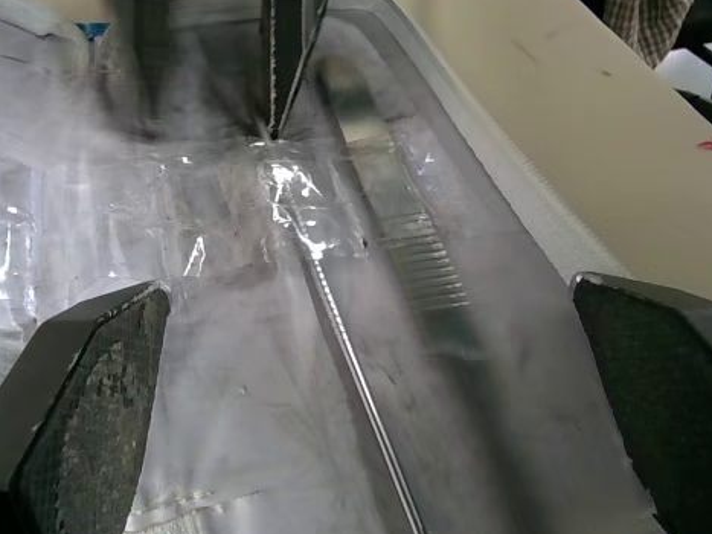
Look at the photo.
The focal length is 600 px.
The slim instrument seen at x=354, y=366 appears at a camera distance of 9.9 centimetres.
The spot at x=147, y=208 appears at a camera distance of 11.2 centimetres.
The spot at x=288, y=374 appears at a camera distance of 9.7 centimetres.
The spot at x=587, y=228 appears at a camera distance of 11.8 centimetres.
